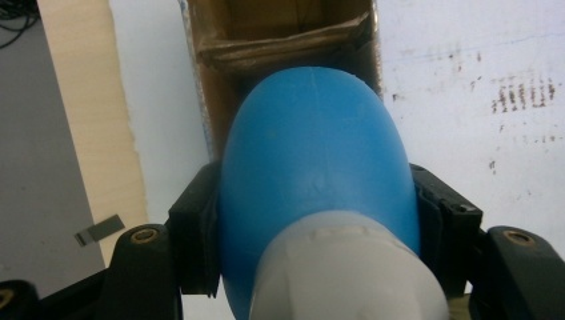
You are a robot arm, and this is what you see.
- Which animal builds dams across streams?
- The beaver
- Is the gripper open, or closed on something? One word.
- Closed
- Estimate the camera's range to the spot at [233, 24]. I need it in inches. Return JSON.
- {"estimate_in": 11.9}
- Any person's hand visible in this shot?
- No, no hand in view.
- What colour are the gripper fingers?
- The gripper fingers are black.
